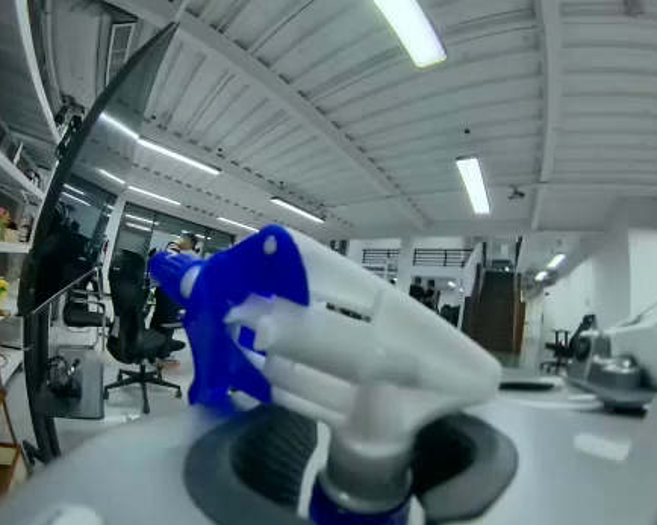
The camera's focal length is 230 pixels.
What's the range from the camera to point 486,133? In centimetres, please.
Somewhere near 153.6 cm.
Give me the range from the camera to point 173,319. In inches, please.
The depth is 85.4 in.
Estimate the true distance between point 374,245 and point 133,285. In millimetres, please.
The distance is about 3542 mm.
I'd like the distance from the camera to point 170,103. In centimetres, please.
185.9 cm.
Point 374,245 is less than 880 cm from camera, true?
yep
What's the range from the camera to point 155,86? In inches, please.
Around 64.0 in.
